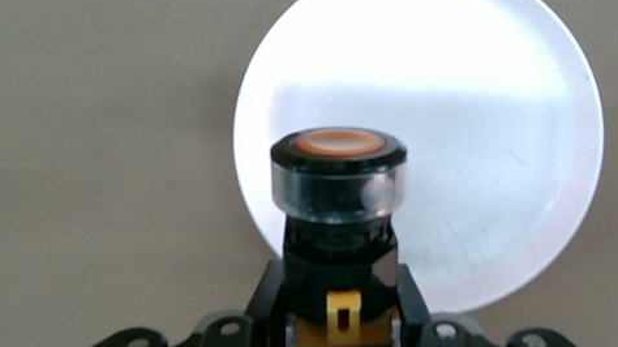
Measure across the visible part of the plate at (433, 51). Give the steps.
True span ~ 18.4 cm
Opposite edges: (251, 62), (594, 189)
Apparent span = sqrt((594 - 251)**2 + (189 - 62)**2) = 366 px
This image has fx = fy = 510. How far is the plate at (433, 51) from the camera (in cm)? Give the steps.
Depth = focal length * true span / apparent span = 510 * 18.4 / 366 = 25.6 cm
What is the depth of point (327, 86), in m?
0.259
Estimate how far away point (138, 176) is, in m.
0.281
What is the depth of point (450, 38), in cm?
25.1
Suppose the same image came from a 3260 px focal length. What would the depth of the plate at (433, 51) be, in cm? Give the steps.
Depth = focal length * true span / apparent span = 3260 * 18.4 / 366 = 163.9 cm
